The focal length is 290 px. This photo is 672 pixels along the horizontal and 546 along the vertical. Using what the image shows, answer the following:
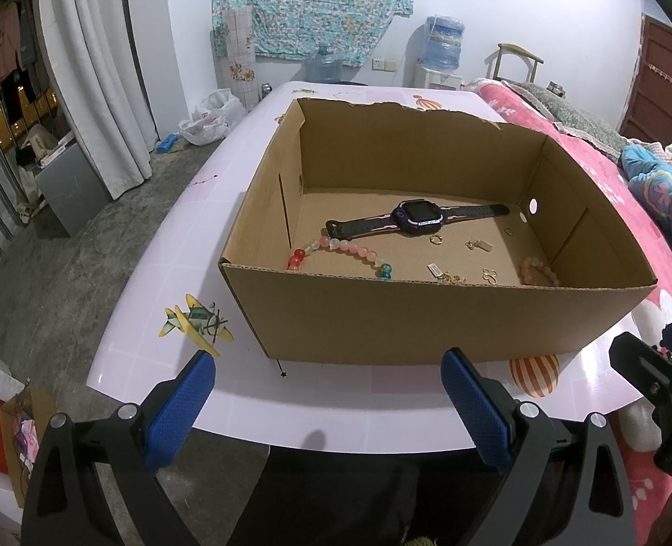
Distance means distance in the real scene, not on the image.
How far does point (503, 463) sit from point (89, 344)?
1.062 metres

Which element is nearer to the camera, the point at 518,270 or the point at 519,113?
the point at 518,270

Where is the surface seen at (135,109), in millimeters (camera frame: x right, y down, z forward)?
(-1134, -938, 1122)

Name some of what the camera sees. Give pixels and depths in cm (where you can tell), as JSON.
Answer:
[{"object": "watch", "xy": [415, 217], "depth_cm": 30.0}, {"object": "small charm", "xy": [480, 245], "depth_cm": 29.1}, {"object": "small white tag", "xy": [434, 270], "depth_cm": 26.9}, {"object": "table", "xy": [151, 276], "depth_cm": 25.6}, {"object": "multicolour bead bracelet", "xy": [341, 255]}, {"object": "gold ring", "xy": [436, 239]}]

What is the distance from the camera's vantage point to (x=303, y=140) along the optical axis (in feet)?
0.990

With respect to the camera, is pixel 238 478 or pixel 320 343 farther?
pixel 238 478

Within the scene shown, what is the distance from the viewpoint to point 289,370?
0.683 feet

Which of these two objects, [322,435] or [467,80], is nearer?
[322,435]

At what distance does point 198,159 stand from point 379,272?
54.53 inches

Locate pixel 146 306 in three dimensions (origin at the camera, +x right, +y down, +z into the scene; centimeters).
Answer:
(-18.7, 3.3, 23.4)

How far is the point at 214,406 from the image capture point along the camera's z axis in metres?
0.185

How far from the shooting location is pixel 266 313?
0.152 meters

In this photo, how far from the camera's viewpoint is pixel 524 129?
26.0cm

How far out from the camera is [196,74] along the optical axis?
1.270 m

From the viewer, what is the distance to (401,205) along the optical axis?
1.019 ft

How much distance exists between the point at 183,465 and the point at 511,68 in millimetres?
2805

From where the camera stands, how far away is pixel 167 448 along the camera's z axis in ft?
0.197

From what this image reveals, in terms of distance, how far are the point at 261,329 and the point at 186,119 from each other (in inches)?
68.32
